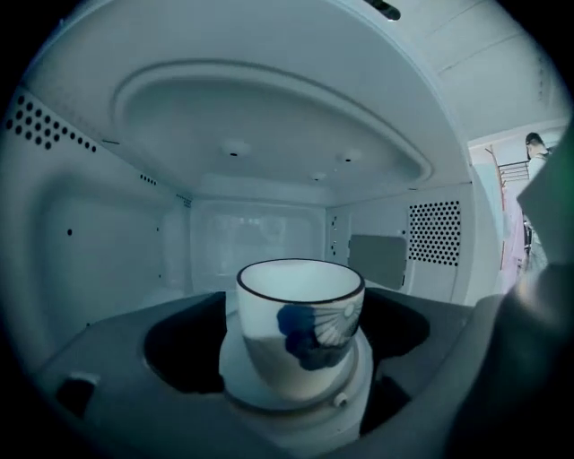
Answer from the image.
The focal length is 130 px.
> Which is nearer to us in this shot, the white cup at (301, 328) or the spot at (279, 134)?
The white cup at (301, 328).
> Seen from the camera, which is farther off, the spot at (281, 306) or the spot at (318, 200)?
The spot at (318, 200).
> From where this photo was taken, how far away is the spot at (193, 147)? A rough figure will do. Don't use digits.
Ten centimetres.
